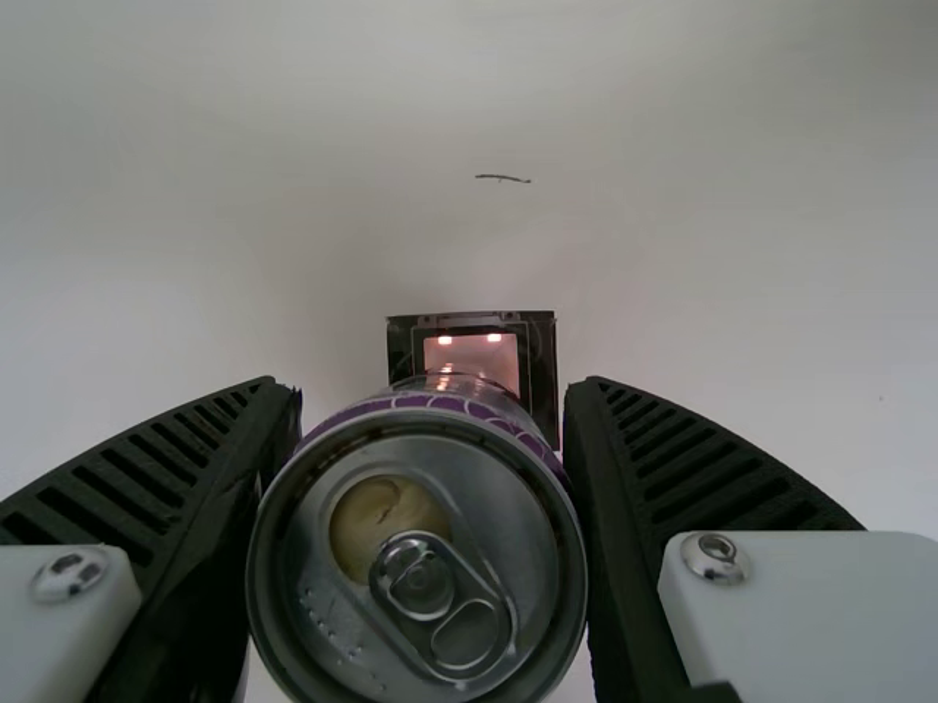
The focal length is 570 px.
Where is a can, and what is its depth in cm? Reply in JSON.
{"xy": [415, 574], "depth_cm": 9.2}
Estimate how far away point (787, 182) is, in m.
0.238
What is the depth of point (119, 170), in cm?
23.7
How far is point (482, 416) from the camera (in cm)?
9.9
